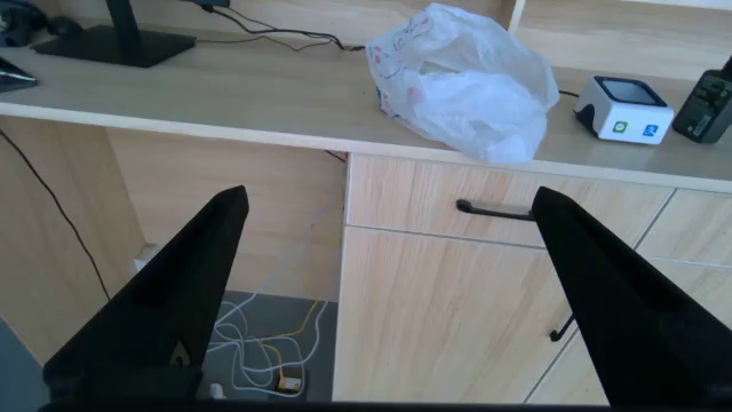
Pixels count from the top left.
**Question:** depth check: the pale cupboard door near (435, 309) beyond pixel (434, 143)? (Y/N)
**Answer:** Y

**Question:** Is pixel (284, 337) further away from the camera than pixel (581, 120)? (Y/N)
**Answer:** Y

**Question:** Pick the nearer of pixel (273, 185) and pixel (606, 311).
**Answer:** Pixel (606, 311), I think.

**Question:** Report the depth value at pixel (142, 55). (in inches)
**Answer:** I'd say 26 in.

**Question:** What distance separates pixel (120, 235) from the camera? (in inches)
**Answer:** It's roughly 46 in from the lens.

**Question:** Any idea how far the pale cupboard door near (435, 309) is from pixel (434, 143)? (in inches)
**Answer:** 13 in

